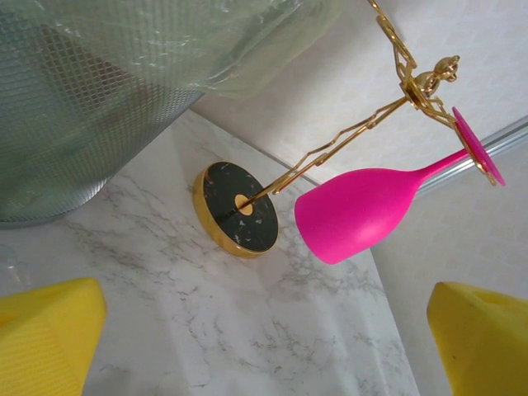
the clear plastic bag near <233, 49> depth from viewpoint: 15 cm
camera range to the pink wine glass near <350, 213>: 29 cm
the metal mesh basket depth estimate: 17 cm
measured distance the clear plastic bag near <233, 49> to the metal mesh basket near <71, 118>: 9 cm
